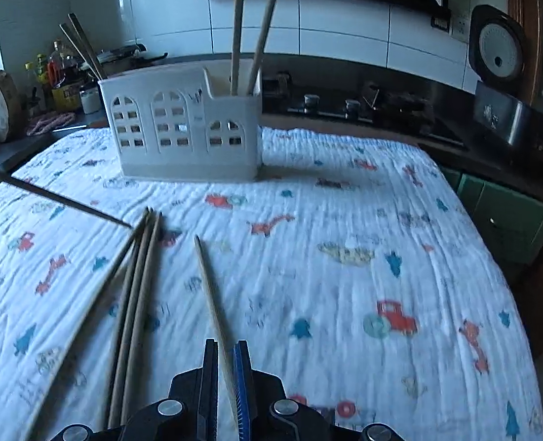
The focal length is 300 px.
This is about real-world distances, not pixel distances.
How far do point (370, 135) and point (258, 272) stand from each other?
17.46 inches

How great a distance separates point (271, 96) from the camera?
84.5 centimetres

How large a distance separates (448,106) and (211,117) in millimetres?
1090

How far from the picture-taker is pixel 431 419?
0.14 metres

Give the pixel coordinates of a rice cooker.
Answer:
(514, 101)

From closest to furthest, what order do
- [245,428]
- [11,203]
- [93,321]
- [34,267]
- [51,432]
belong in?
1. [245,428]
2. [51,432]
3. [93,321]
4. [34,267]
5. [11,203]

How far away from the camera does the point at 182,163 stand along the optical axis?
1.171 feet

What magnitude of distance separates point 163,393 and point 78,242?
195 mm

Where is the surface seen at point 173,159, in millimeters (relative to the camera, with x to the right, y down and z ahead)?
(-117, -78, 355)

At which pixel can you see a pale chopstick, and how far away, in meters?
[217,303], 0.212 meters

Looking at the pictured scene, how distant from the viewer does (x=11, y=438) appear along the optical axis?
9.9cm

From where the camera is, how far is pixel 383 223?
0.31 metres

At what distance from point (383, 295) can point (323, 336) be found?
67 millimetres

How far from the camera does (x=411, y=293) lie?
230 millimetres

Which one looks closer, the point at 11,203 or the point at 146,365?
the point at 146,365

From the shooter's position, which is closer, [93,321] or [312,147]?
[93,321]

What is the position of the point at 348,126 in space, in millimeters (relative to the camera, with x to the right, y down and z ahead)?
(178, -217, 659)

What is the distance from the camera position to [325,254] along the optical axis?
0.860 feet

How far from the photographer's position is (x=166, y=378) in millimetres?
159
